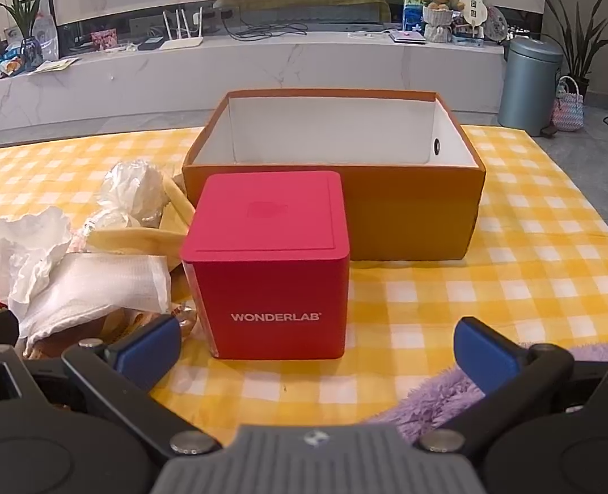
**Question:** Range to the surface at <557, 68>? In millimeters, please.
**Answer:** Approximately 1430 mm

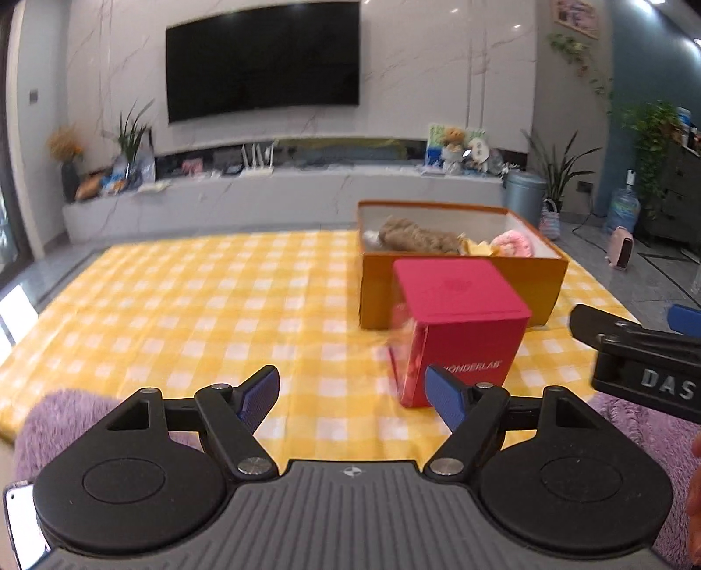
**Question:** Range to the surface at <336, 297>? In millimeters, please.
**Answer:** Approximately 483 mm

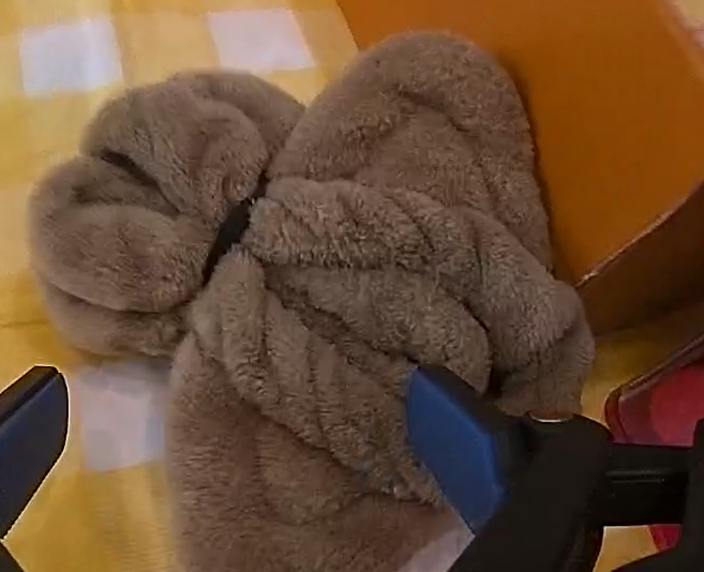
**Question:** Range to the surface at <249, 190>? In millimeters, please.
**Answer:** Approximately 163 mm

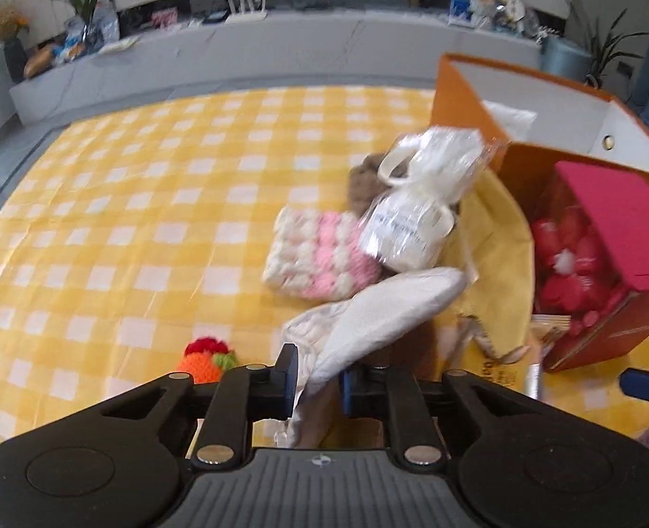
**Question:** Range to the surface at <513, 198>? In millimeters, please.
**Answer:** Approximately 264 mm

